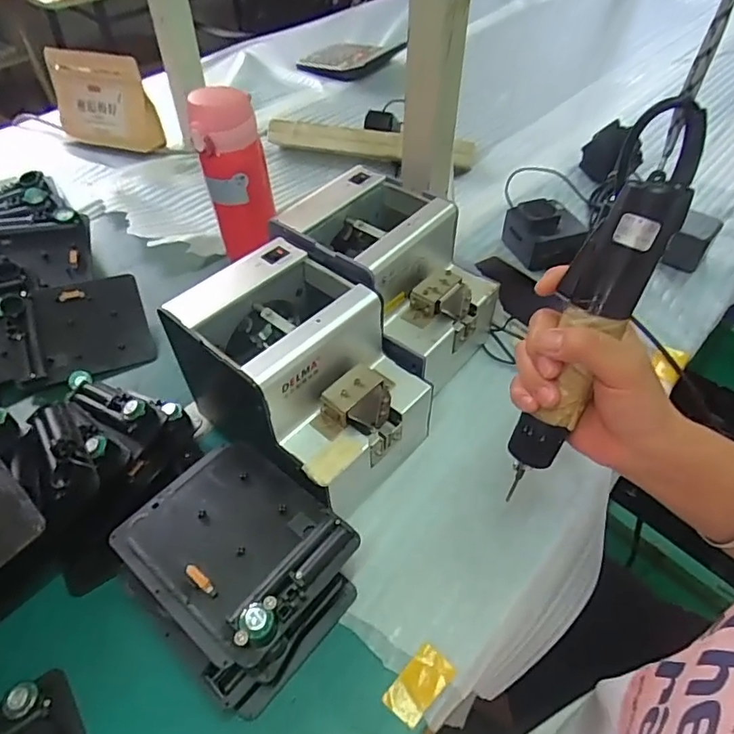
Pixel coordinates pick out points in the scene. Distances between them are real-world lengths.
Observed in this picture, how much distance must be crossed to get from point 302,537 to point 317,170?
63.6 centimetres

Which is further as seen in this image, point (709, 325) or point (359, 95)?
point (359, 95)

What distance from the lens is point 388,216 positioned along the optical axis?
1.788ft

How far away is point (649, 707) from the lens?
28.4 centimetres

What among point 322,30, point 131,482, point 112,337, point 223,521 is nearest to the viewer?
point 223,521

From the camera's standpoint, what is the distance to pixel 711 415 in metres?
0.94

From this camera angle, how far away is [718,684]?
0.24m

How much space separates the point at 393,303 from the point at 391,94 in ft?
2.14

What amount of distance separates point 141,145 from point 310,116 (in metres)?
0.30

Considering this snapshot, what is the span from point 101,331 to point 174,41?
19.06 inches

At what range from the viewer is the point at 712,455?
1.137 ft

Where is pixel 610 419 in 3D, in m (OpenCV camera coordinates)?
(0.153, 0.033, 0.339)

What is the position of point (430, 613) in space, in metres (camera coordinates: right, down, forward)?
(0.048, 0.185, 0.402)

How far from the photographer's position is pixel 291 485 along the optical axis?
412 millimetres

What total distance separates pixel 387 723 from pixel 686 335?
0.48 metres

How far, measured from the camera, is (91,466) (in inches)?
16.48

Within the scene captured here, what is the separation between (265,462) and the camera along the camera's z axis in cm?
42.4

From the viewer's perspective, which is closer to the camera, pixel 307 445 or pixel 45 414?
pixel 307 445

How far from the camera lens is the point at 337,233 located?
1.686 feet

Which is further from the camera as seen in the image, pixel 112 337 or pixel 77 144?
pixel 77 144

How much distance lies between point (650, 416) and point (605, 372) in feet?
0.15

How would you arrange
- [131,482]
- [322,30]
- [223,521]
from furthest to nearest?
[322,30] > [131,482] > [223,521]

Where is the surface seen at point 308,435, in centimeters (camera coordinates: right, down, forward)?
(-4.4, 5.2, 40.8)
